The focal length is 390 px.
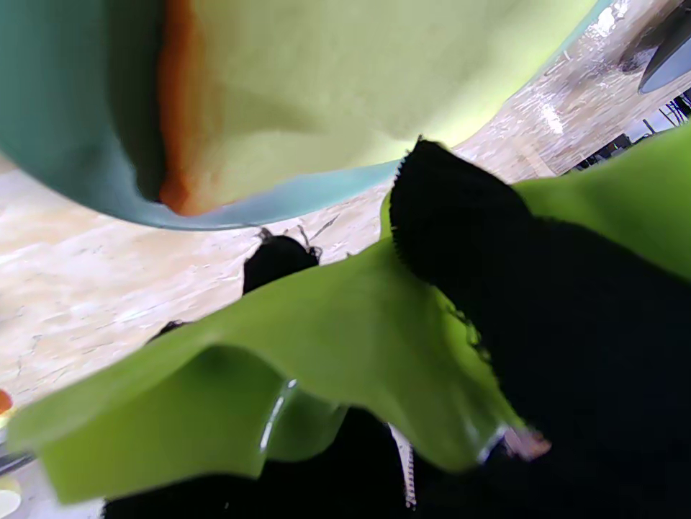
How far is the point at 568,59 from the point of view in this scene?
0.737 feet

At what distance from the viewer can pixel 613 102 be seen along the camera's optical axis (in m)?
0.40

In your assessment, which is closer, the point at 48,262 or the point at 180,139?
the point at 180,139

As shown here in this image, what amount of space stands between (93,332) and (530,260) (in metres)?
0.26

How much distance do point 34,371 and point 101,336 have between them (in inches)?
1.79

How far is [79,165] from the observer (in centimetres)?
8.9

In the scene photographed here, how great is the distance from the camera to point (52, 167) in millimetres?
85

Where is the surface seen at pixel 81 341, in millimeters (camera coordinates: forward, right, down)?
(250, -160, 50)

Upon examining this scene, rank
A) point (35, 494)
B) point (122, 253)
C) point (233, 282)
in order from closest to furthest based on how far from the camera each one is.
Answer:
1. point (122, 253)
2. point (233, 282)
3. point (35, 494)

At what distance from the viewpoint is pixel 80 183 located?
0.306 feet

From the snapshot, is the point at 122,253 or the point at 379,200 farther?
the point at 379,200

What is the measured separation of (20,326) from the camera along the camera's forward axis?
0.619ft

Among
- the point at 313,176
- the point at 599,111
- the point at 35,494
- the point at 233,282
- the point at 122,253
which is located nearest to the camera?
the point at 313,176

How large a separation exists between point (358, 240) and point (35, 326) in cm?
25.2

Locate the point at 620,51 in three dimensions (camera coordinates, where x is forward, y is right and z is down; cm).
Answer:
(25.7, 19.0, -14.4)

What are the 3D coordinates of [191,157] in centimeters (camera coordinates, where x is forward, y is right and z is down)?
(10.2, -3.8, -2.6)

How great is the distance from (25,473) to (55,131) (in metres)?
0.40

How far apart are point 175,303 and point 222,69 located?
223 millimetres

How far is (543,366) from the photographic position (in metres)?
0.05

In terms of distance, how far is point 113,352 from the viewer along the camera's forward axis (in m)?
0.30

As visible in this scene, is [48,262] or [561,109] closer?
[48,262]

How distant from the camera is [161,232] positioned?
17.5 centimetres

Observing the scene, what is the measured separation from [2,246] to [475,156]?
29.5 cm
